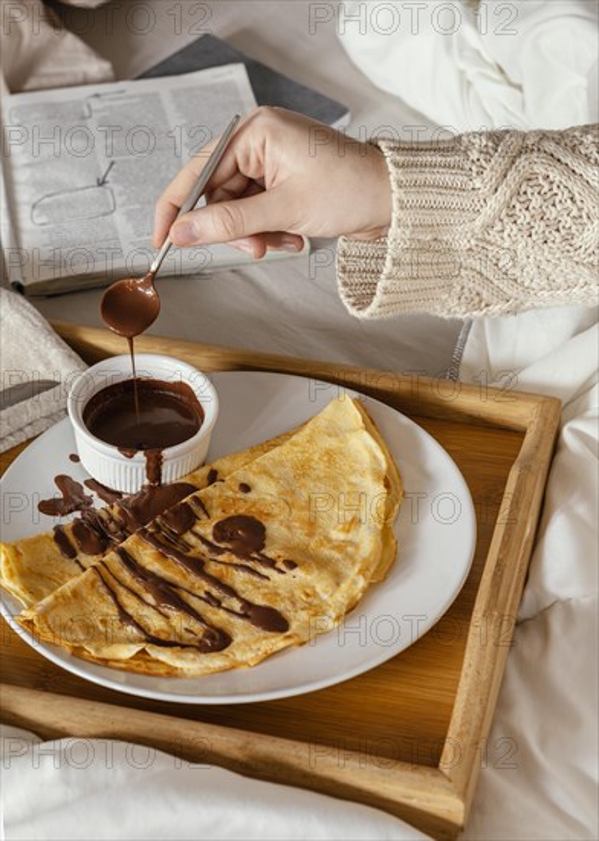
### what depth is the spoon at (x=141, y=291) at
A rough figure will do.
~95 centimeters

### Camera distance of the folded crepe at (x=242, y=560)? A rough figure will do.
~86 centimeters

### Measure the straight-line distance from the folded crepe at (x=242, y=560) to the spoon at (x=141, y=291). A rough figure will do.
~18 centimeters

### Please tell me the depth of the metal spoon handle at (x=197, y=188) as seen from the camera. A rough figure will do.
~94 centimeters

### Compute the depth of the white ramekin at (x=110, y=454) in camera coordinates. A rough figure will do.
~88 centimeters

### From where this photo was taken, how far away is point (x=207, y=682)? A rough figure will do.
~81 centimeters

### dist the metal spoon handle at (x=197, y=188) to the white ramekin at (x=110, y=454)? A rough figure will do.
~16 centimeters

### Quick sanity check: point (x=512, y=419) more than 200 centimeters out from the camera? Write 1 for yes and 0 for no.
0

